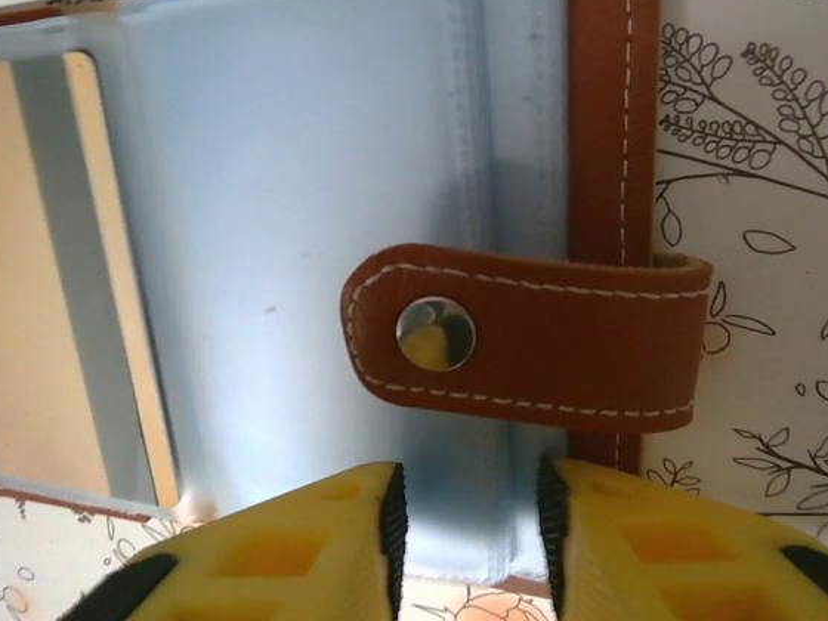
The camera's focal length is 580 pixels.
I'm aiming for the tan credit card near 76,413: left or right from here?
left
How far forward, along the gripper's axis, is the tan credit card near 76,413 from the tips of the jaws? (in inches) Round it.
1 in
